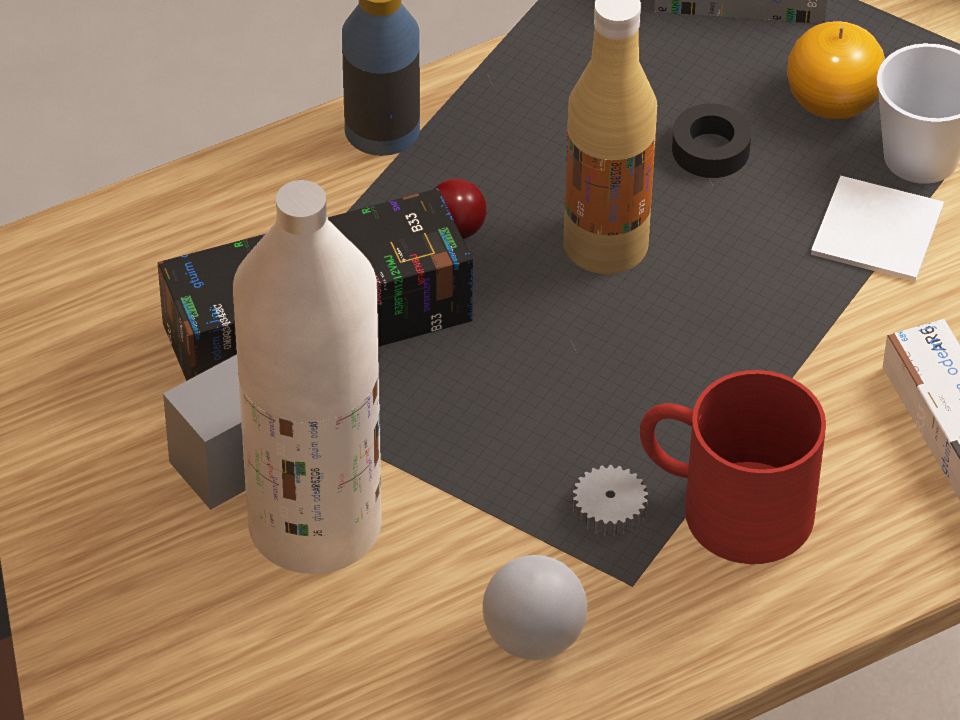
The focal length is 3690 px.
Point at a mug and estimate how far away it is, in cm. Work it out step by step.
Pixel: (750, 439)
Edge pixels: (713, 382), (787, 555)
Size in the image = √((787 - 713)² + (555 - 382)²) = 188 px
Actual size ≈ 12.6 cm
Depth = focal length · actual size / size in the image = 3690 · 12.6 / 188 = 247.3 cm
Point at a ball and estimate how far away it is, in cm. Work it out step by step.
Pixel: (464, 205)
Edge pixels: (451, 179), (479, 228)
Size in the image = √((479 - 451)² + (228 - 179)²) = 56 px
Actual size ≈ 4.0 cm
Depth = focal length · actual size / size in the image = 3690 · 4.0 / 56 = 263.6 cm
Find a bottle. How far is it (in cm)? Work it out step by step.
Pixel: (610, 148)
Edge pixels: (567, 134), (654, 138)
Size in the image = √((654 - 567)² + (138 - 134)²) = 87 px
Actual size ≈ 5.9 cm
Depth = focal length · actual size / size in the image = 3690 · 5.9 / 87 = 250.2 cm
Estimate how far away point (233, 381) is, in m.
2.415
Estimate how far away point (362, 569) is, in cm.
240.6
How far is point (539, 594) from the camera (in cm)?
231.3
